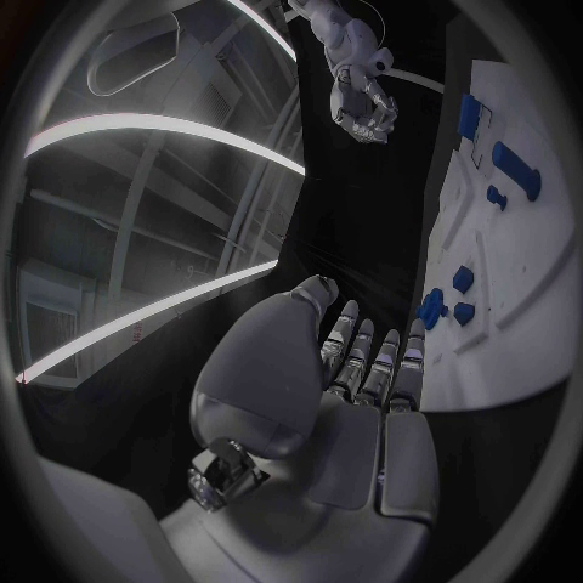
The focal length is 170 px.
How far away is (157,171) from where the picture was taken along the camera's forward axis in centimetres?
131.6

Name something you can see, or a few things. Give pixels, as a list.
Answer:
- board (533,254)
